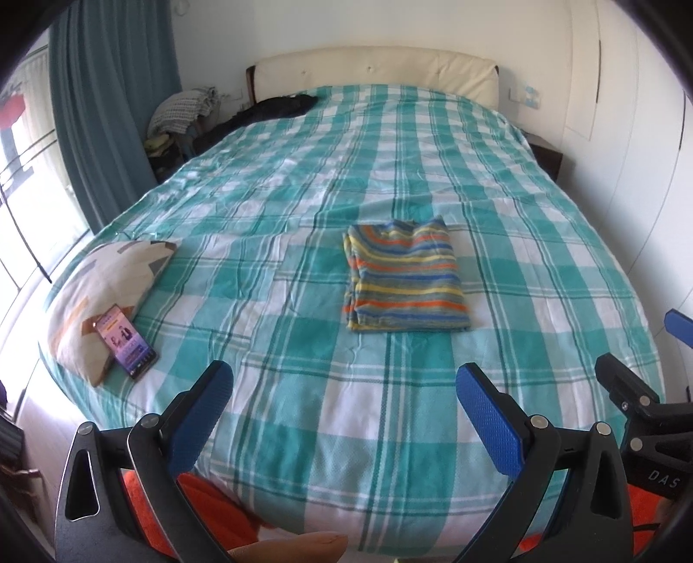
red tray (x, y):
not in the image
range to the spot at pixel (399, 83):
1.243 meters
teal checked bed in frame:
yes
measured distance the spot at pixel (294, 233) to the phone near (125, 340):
0.413 meters
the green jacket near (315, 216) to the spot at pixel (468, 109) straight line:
not found
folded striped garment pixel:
(405, 277)
